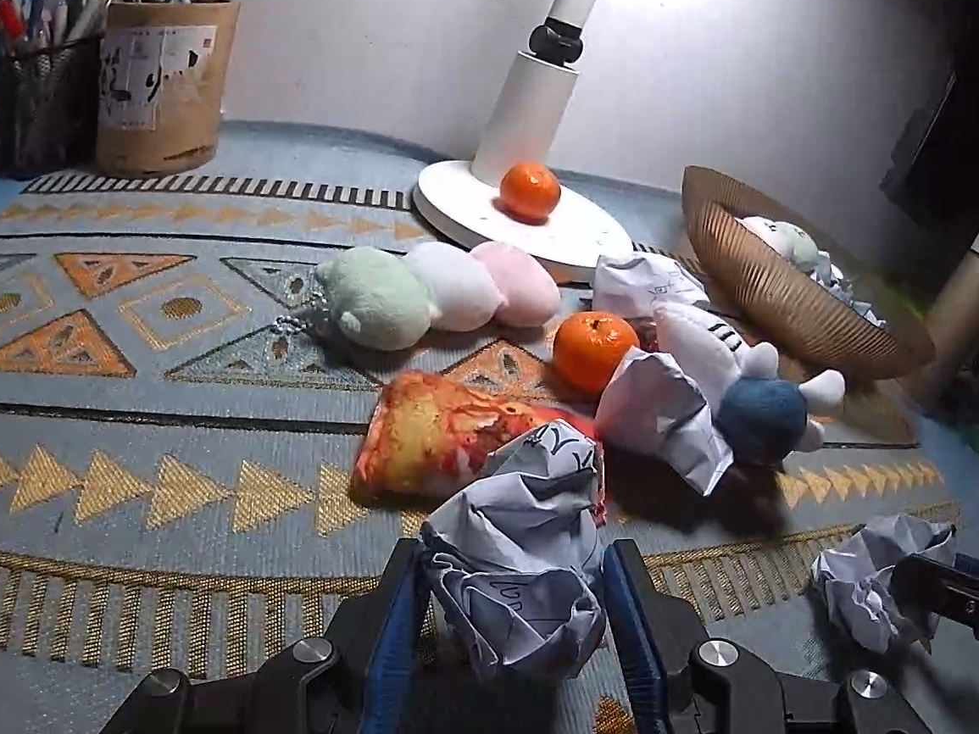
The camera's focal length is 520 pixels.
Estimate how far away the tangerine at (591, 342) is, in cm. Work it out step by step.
Physical size ≈ 3.6 cm
Edges: (565, 379), (612, 314)
Size in the image = √((612 - 565)² + (379 - 314)²) = 80 px
Depth = focal length · physical size / size in the image = 520 · 3.6 / 80 = 23.4 cm
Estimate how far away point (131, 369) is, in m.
0.158
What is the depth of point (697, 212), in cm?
33.8
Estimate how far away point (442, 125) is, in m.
0.372
